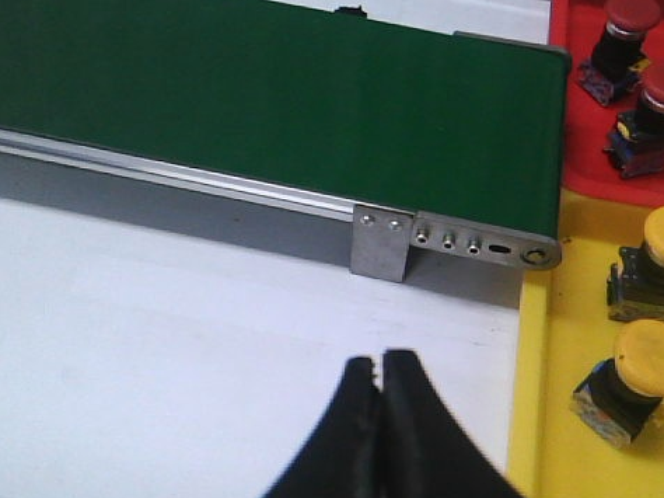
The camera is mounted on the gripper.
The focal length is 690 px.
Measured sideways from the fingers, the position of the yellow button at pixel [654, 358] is 0.12 meters to the right.
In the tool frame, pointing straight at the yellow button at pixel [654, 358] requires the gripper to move down.
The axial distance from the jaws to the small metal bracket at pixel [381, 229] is 0.26 meters.
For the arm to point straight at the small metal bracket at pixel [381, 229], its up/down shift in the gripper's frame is 0.07 meters down.
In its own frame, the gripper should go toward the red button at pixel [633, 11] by 0.17 meters to the right and 0.04 meters up.
